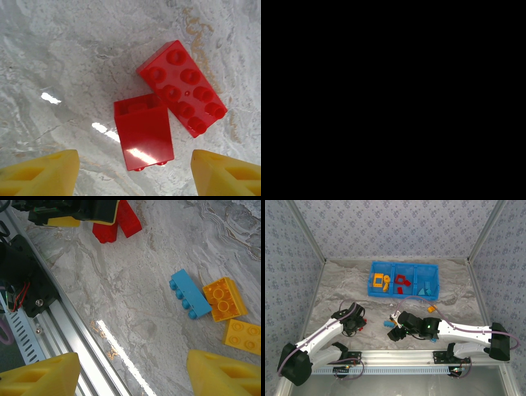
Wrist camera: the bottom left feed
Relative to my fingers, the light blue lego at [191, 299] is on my right.
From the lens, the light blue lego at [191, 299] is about 0.196 m away.
